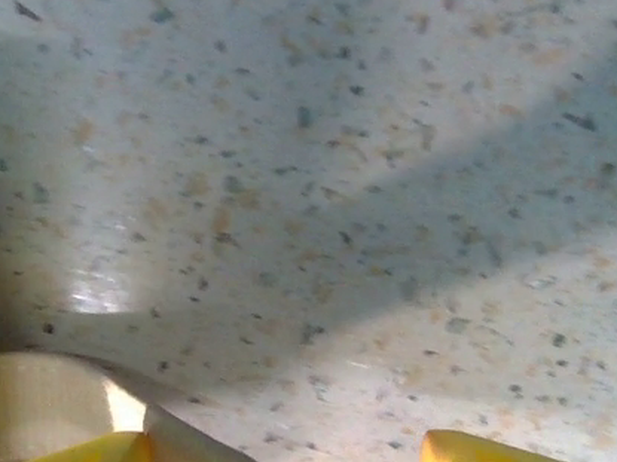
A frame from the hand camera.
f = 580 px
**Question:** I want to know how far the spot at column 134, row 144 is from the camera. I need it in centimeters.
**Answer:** 9.3 centimeters

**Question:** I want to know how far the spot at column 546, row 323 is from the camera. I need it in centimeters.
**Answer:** 10.2 centimeters

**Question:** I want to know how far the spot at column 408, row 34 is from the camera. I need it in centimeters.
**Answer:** 8.7 centimeters

